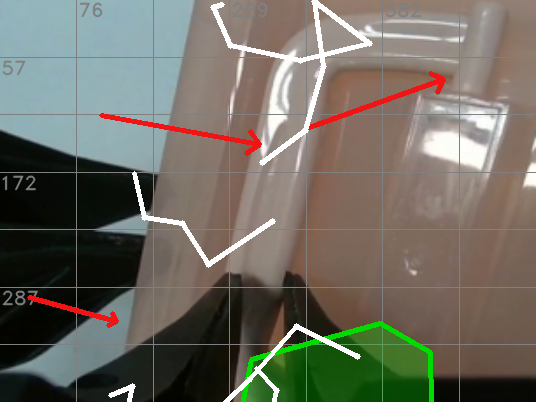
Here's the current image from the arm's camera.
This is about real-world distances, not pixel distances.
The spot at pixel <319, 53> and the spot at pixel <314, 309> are 68 millimetres apart.
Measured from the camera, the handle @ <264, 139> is 148 millimetres away.
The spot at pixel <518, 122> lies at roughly 112 millimetres from the camera.
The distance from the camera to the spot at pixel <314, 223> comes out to 142 millimetres.
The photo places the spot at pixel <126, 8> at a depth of 495 millimetres.
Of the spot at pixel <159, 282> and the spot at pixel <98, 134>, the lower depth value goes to the spot at pixel <159, 282>.
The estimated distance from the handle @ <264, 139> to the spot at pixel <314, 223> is 27 millimetres.
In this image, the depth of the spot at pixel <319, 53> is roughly 141 millimetres.
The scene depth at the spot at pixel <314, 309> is 113 millimetres.
